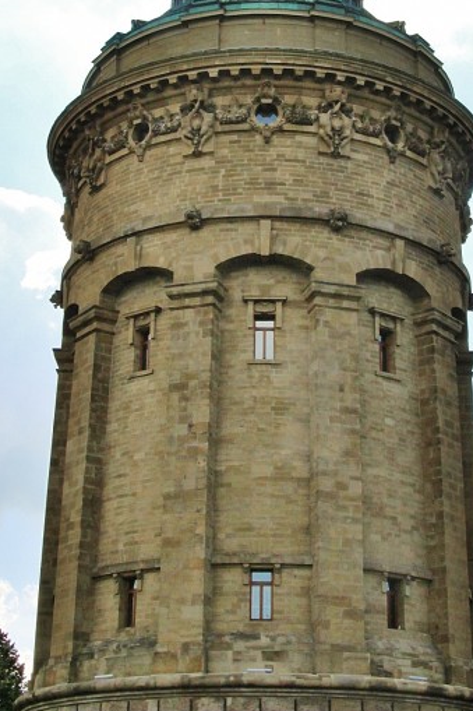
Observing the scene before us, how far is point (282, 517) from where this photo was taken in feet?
115

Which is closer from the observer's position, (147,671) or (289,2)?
(147,671)

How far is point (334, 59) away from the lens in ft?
126

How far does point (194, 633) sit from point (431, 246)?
13.8 m

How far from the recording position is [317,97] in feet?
127

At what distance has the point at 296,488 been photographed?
3541 cm

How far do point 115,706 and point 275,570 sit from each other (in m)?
5.24

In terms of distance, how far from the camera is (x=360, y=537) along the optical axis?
114ft

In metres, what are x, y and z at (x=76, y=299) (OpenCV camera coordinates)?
(-5.04, -1.77, 41.30)

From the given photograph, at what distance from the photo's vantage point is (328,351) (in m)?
36.3

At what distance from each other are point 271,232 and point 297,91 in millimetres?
4759

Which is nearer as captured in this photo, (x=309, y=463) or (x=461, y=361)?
(x=309, y=463)

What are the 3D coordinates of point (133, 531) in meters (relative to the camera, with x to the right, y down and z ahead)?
(-2.80, 4.76, 36.37)

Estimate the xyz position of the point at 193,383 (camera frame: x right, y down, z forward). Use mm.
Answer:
(-1175, 744, 35916)

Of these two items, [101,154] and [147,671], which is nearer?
[147,671]

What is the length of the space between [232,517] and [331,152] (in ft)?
36.2

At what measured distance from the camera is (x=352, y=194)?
38.2m

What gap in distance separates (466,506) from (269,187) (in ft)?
38.8

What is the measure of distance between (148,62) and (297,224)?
298 inches

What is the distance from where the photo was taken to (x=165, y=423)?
36.5m

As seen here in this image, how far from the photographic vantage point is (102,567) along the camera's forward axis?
36.7 m
